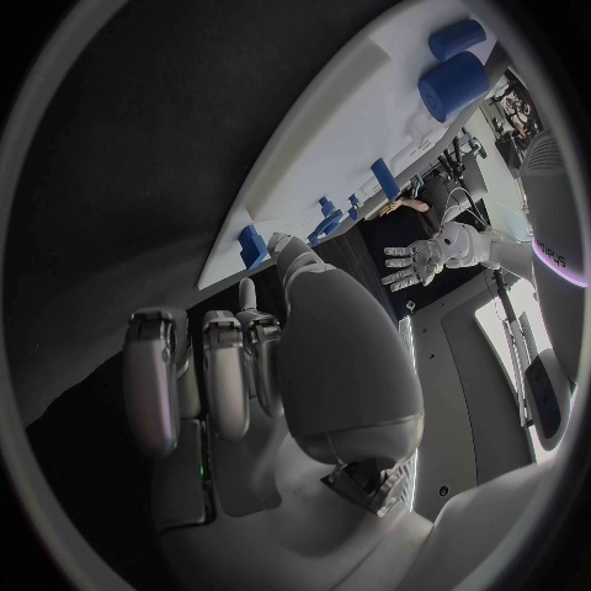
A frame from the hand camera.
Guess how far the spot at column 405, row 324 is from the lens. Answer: 249.5 centimetres
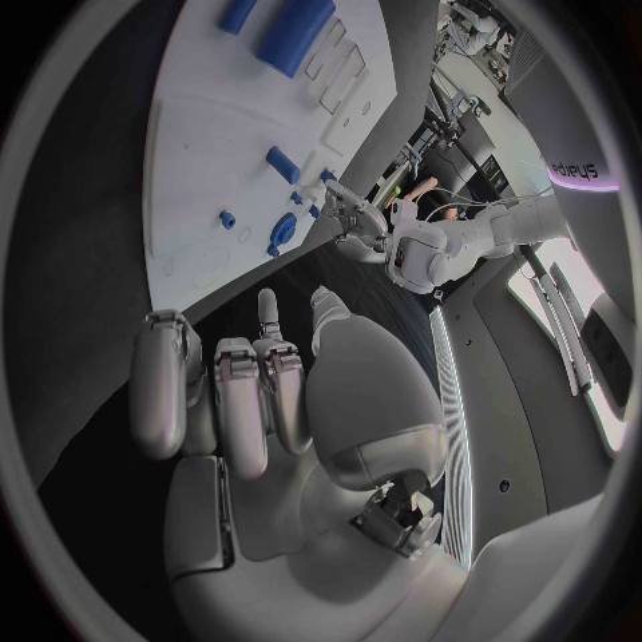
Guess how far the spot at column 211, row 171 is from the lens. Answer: 11.4 centimetres
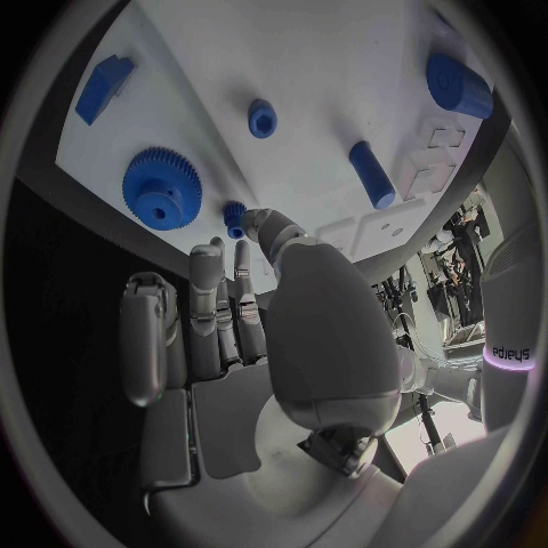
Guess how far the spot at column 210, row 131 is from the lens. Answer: 7.3 centimetres
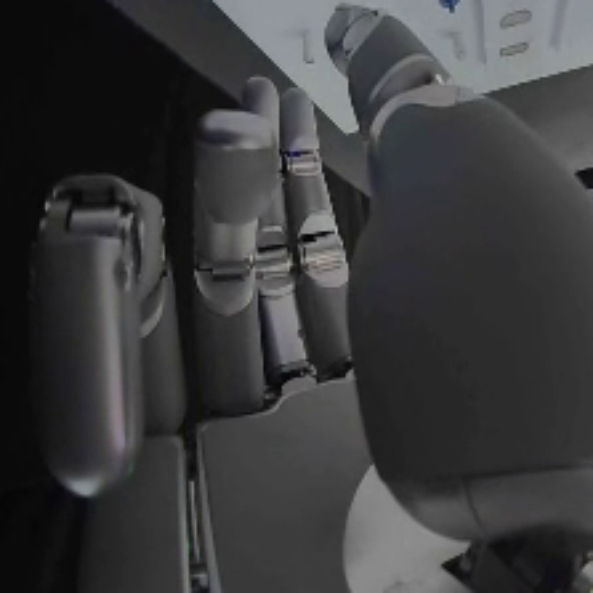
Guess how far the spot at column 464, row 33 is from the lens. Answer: 20.8 centimetres
